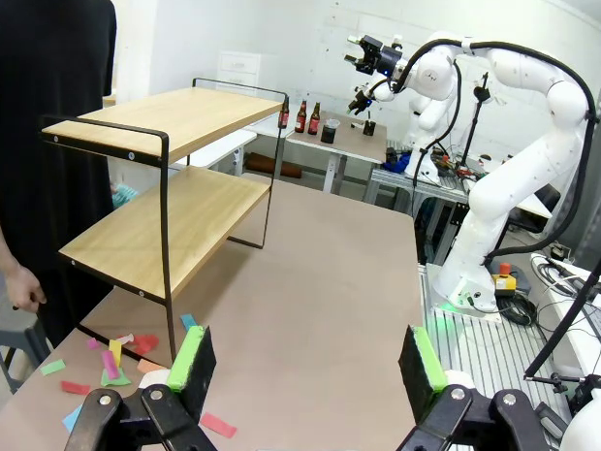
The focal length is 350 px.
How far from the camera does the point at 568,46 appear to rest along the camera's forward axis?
256.2 centimetres

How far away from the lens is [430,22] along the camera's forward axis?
9.558 ft

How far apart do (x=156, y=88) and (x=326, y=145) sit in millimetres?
1088

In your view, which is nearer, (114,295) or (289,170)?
(114,295)

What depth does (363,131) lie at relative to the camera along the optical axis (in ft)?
8.054

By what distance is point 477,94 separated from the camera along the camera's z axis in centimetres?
206.7

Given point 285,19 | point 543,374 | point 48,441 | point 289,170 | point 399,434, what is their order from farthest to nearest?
point 289,170 → point 285,19 → point 543,374 → point 399,434 → point 48,441

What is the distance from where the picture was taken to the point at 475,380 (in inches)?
28.63

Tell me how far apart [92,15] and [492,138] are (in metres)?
3.660

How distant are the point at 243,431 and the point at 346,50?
3511 mm

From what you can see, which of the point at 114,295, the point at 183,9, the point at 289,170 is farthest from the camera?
the point at 289,170

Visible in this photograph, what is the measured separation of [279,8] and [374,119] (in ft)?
4.975

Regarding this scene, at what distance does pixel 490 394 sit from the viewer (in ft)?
2.264

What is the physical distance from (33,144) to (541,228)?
8.081 ft

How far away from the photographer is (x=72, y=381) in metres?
0.414

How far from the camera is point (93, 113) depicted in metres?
0.423

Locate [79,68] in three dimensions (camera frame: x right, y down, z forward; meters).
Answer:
(-0.438, -0.314, 0.554)

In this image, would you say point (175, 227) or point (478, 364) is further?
point (478, 364)

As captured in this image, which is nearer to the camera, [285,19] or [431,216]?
[431,216]

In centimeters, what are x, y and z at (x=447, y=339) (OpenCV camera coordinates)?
(39.0, 30.2, 84.6)

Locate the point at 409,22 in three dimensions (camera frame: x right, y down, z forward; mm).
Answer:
(1070, -2005, 2966)

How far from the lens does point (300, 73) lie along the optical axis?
3.420 meters

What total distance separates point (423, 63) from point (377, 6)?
2.669 meters
